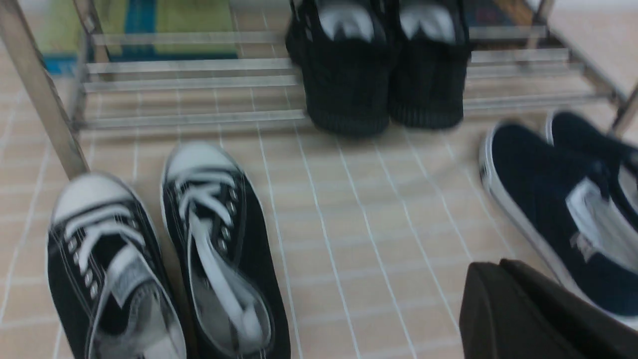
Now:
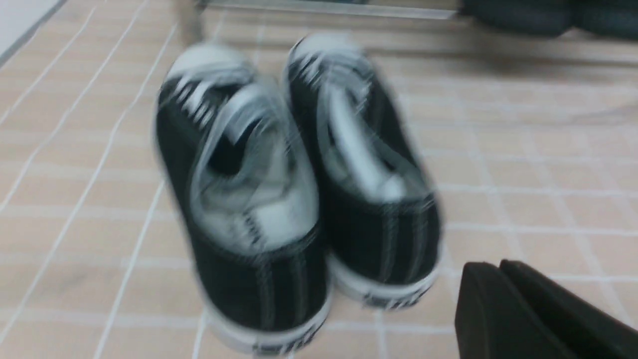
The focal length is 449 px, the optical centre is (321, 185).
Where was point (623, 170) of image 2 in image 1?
[437, 233]
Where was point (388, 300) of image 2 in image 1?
out of view
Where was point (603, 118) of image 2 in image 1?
[426, 184]
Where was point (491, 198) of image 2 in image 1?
[339, 280]
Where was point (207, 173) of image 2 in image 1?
[98, 334]
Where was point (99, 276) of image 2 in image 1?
out of view
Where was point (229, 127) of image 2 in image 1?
[114, 292]
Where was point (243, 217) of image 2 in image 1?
[137, 358]
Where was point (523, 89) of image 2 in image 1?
[366, 162]
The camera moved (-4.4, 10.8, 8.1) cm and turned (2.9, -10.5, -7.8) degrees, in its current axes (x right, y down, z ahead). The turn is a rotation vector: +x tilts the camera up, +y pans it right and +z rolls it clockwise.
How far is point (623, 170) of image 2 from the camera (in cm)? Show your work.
Match in image 1: (437, 233)
Lens distortion: small
With the camera's turn undone = (437, 233) rotated by (-2.9, 10.5, 7.8) degrees = (521, 283)
Parallax in y = 283 − 170 = 113 px
Pixels from centre = 283 − 185 = 98 px
Depth = (focal length × move down − pixels from centre × move ahead) ÷ parallax = (449 × 10.8 − 98 × 8.1) ÷ 113 = (4849.2 − 793.8) ÷ 113 = 4055.4 ÷ 113 = 35.9 cm
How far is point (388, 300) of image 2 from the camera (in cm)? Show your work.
Match in image 1: out of view, so can't triangulate
Estimated depth ≈ 24.4 cm
